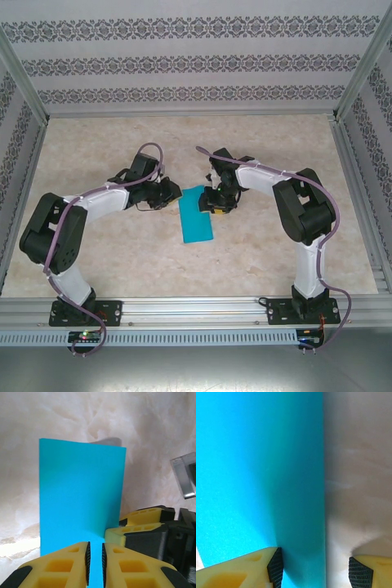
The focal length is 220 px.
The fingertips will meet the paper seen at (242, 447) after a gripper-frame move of 0.029 meters to the left, 0.046 meters up and 0.008 meters forward.
